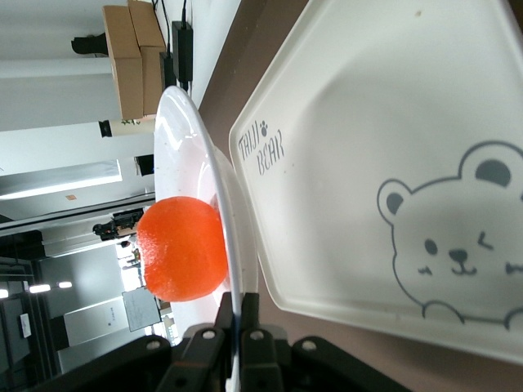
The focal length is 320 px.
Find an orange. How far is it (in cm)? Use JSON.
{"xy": [178, 232], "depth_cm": 20.9}
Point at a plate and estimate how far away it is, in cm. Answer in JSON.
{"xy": [377, 136], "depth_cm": 22.7}
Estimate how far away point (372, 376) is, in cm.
9.5
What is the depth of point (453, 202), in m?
0.184
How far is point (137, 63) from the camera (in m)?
0.812
